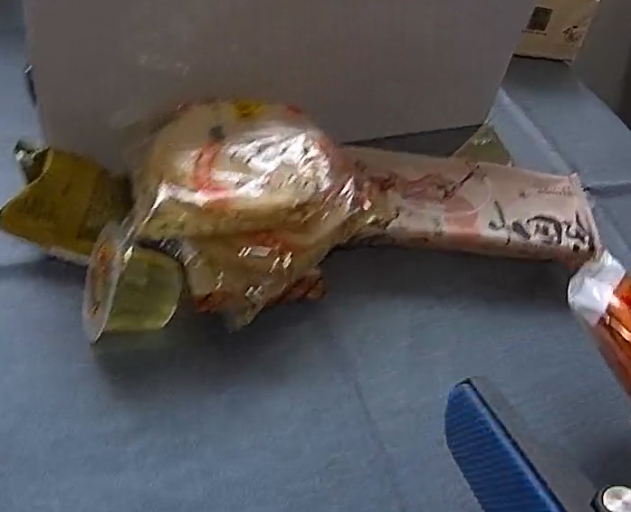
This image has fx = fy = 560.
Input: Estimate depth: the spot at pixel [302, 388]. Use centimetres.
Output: 22.2
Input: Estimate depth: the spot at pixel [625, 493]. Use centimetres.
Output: 7.7
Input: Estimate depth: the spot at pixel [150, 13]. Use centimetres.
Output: 20.9
